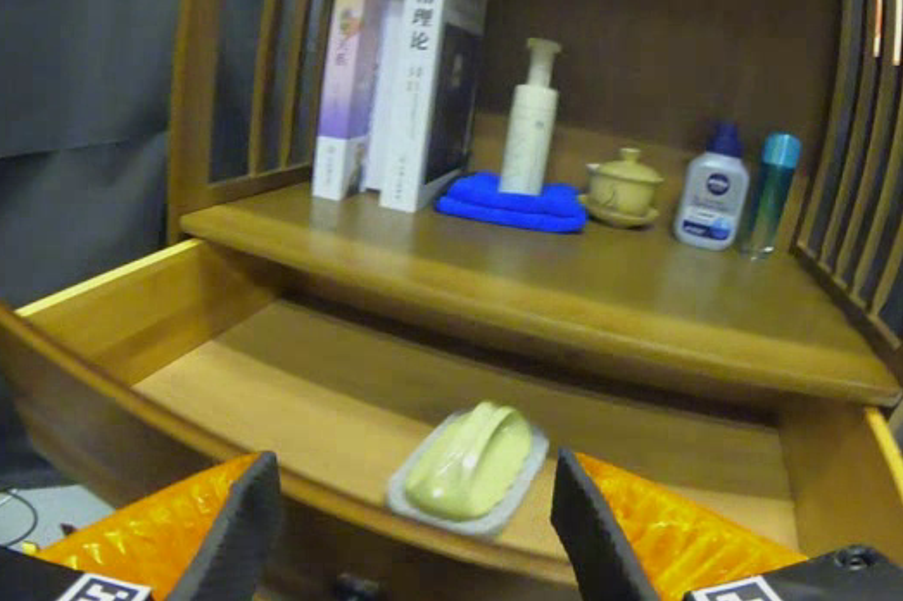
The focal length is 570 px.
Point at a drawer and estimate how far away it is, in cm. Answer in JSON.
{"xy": [185, 366], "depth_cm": 40.5}
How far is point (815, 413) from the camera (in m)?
0.33
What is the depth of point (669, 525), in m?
0.10
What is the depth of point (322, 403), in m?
0.39
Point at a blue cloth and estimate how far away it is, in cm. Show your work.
Location: (546, 211)
Edges: (446, 191), (584, 213)
Size in pixels = √((584 - 446)² + (213 - 191)²) = 140 px
Physical size ≈ 12.6 cm
Depth = focal length · physical size / size in pixels = 570 · 12.6 / 140 = 51.3 cm
